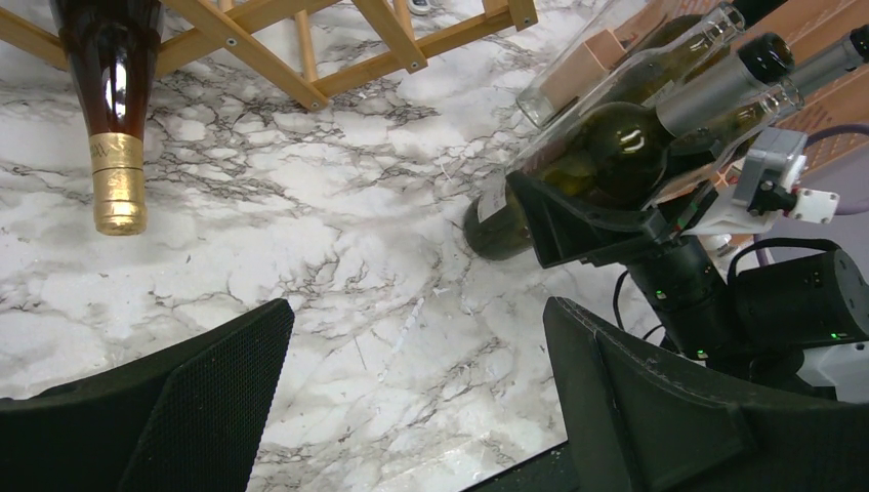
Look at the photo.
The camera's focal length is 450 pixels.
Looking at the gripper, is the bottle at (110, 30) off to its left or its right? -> left
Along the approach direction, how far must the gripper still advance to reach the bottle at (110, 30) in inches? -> 8.6
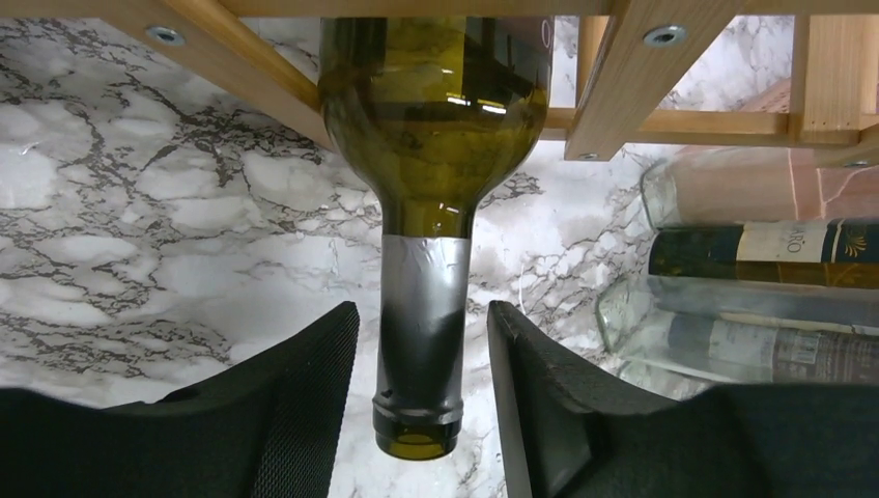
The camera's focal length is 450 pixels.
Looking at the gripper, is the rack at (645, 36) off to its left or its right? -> right
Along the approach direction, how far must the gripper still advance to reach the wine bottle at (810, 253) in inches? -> 4.1
